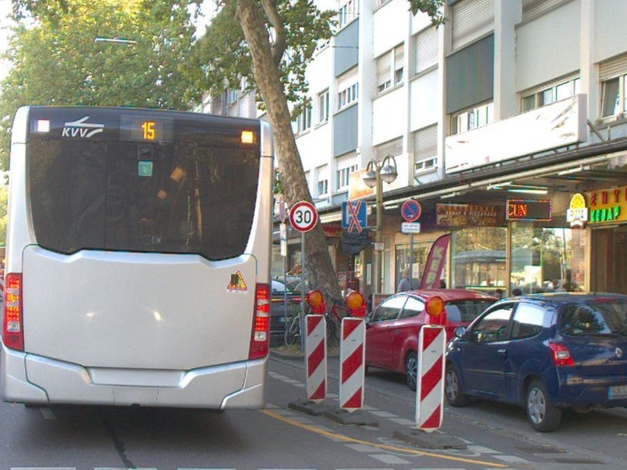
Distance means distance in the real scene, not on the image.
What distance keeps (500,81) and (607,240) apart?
207 inches

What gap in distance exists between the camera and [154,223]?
9.67 m

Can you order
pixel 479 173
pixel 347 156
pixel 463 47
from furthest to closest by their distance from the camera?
1. pixel 347 156
2. pixel 463 47
3. pixel 479 173

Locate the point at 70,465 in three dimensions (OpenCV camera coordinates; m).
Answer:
(-2.04, 1.85, 8.96)

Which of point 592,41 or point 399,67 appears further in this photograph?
point 399,67

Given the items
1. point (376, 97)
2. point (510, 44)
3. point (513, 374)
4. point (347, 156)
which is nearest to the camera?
point (513, 374)

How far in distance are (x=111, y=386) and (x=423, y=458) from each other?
118 inches

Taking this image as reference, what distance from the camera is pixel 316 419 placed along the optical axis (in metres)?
12.9

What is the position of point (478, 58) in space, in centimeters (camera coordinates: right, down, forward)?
(413, -426, 2829)

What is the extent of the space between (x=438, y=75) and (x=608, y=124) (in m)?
8.45

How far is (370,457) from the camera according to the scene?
33.4ft

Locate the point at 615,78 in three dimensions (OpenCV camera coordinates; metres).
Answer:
(6.19, -3.07, 23.36)

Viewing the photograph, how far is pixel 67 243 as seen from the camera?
9.50 m

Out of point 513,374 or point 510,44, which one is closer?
point 513,374

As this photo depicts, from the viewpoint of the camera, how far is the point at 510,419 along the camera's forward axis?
43.7ft

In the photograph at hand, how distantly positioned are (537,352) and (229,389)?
4.31 meters

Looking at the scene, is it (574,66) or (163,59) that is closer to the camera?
(574,66)

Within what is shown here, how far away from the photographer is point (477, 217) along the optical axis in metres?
26.5

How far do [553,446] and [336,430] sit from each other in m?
2.28

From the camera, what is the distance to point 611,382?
40.2 ft

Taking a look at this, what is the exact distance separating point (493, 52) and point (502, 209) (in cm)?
372

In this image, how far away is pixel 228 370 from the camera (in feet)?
32.2

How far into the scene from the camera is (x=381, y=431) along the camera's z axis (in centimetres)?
1193
